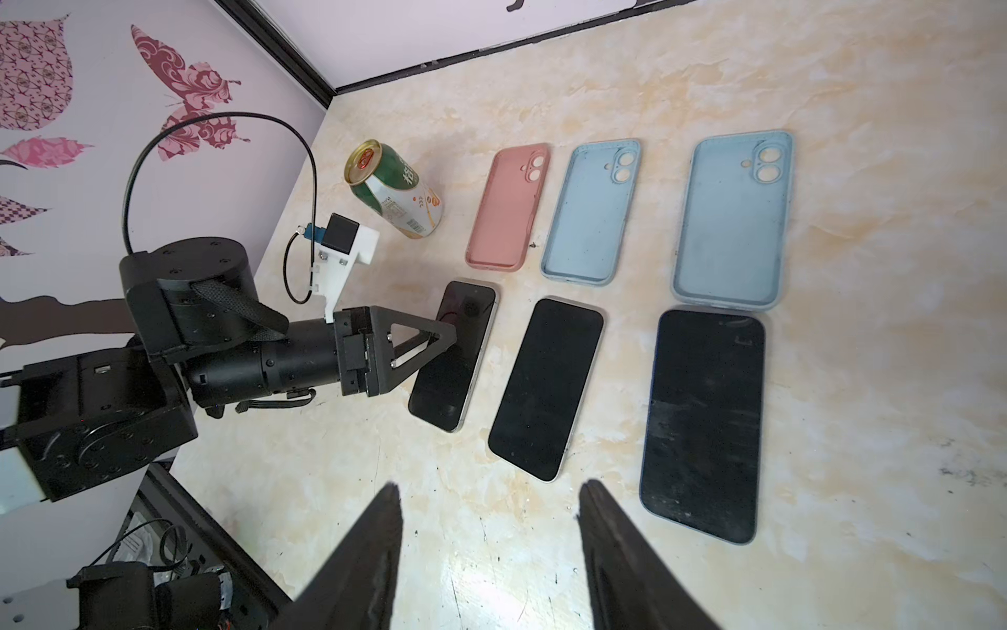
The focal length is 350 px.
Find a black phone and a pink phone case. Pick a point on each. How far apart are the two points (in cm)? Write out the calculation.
Black phone: pixel (446, 379), depth: about 37.9 cm
Pink phone case: pixel (501, 230), depth: about 41.5 cm
Offset in the image plane: about 16.7 cm
Depth offset = 41.5 - 37.9 = 3.6 cm
Straight-line distance = sqrt(offset in the image plane^2 + depth offset^2) = sqrt(16.7^2 + 3.6^2) = 17.1 cm
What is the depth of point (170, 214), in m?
0.59
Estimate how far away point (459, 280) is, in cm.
42.2
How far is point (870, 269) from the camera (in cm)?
24.9
